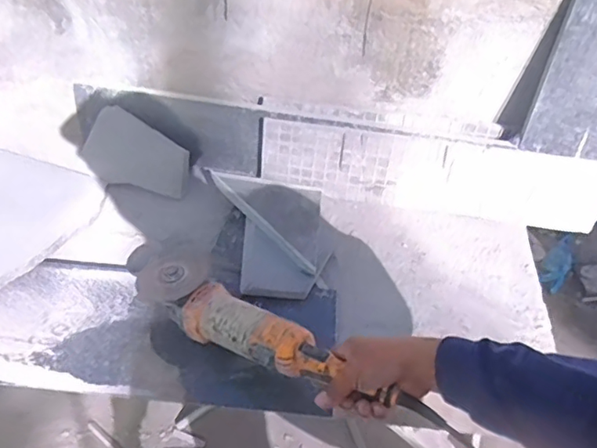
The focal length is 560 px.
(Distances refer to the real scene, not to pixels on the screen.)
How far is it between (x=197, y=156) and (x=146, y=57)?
0.193 meters

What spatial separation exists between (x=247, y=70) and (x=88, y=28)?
275 millimetres

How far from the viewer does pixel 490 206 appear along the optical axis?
3.279ft

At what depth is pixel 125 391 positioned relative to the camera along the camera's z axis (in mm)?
743

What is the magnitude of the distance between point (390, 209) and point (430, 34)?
0.304 meters

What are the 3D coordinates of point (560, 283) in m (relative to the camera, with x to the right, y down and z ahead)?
(0.857, 0.196, 1.831)

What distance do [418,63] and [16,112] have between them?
0.761 m

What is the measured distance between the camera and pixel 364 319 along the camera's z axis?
0.853m

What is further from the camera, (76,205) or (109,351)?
(76,205)

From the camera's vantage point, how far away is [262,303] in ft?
2.767

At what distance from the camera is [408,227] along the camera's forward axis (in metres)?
0.983

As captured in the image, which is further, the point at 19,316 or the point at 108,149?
the point at 108,149

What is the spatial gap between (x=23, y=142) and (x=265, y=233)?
57.4 cm

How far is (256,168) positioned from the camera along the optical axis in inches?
41.08

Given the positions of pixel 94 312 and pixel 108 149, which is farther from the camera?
pixel 108 149

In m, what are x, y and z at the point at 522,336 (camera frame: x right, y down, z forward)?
(0.338, 0.170, 0.846)

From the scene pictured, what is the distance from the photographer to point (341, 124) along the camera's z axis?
96.0 centimetres

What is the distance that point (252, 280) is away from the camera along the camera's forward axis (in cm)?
85.6

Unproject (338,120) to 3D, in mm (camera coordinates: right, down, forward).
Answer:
(68, -179, 967)

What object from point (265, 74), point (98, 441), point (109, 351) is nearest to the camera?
point (109, 351)

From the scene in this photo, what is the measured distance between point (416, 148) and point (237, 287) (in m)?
0.383

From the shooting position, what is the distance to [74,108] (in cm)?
106.5

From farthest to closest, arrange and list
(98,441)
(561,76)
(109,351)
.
1. (98,441)
2. (561,76)
3. (109,351)
